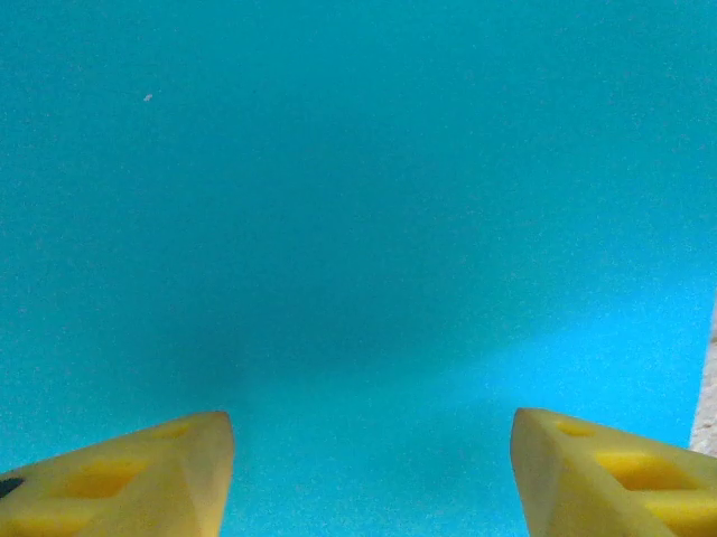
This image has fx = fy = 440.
Operator: Compute the depth of point [638, 263] in camera coordinates. No need to be exact.
Robot: Depth: 0.11m.
Operator: Work out how far point [341, 113] is from point [378, 361]. No need to be exact.
Robot: Approximately 0.06m.
Operator: camera to point [249, 487] distance pls
No need to be exact.
Robot: About 0.11m from the camera.
